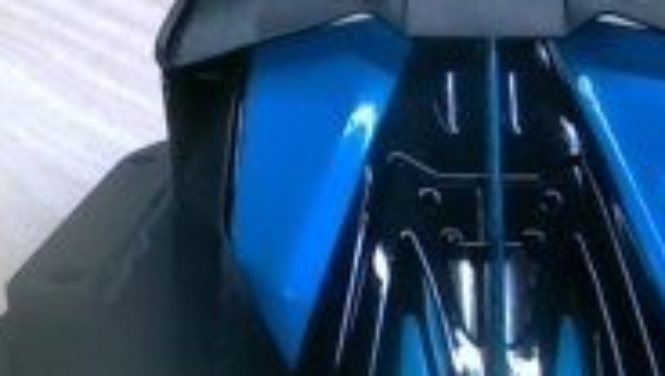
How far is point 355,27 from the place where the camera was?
7.3 cm

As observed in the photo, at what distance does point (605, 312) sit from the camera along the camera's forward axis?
71 mm

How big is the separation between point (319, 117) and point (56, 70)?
3.92 inches

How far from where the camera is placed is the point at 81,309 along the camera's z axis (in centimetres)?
6.6

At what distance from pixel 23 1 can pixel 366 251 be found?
0.122 m

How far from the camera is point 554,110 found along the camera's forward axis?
7.1cm

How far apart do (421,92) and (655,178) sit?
23mm

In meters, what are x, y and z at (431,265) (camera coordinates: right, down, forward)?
(0.009, 0.007, 0.074)

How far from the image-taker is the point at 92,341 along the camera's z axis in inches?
2.64

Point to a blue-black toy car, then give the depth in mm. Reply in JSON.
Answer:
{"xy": [486, 229], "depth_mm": 73}

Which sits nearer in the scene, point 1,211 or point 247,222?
point 247,222

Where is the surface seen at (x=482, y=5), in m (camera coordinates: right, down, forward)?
(0.014, -0.017, 0.070)

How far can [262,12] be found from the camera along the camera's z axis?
74 mm

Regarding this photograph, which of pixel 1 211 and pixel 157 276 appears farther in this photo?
pixel 1 211

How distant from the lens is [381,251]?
0.074 meters

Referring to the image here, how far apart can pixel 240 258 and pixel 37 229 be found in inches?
3.13

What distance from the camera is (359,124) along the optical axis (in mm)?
73
